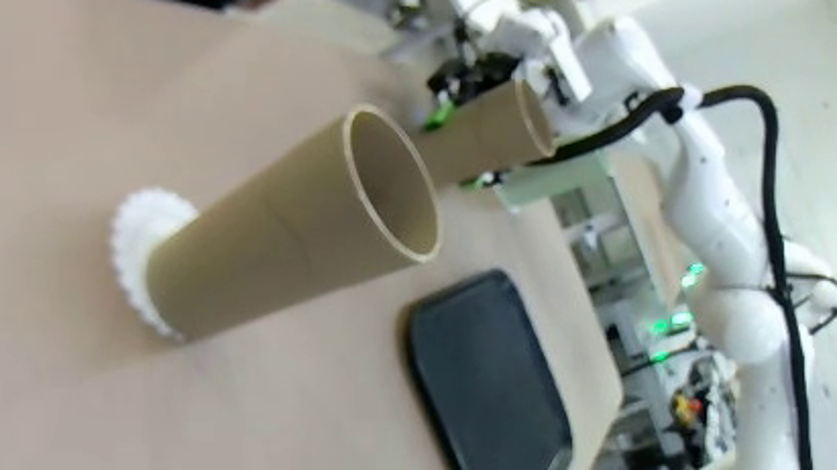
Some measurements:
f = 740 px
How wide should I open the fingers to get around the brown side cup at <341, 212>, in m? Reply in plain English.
The brown side cup at <341, 212> is roughly 0.070 m across.
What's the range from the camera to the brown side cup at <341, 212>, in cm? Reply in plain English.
The depth of the brown side cup at <341, 212> is 33.7 cm.
